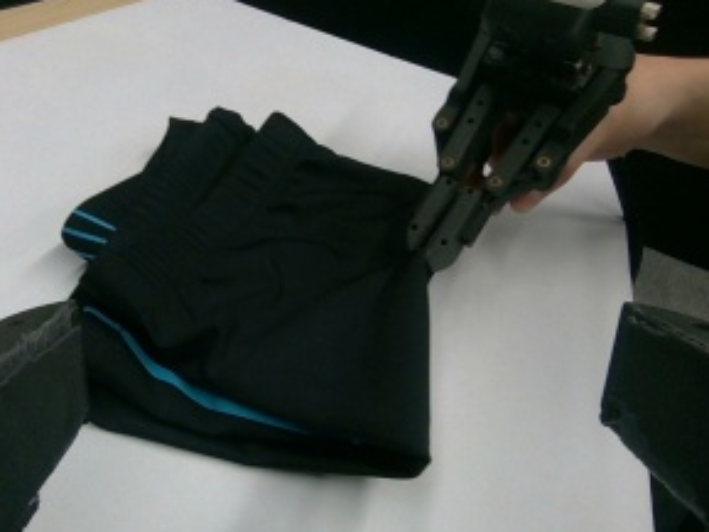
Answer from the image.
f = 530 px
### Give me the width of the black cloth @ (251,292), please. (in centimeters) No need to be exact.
16 cm

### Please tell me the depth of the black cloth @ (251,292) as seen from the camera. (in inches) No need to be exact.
10 in

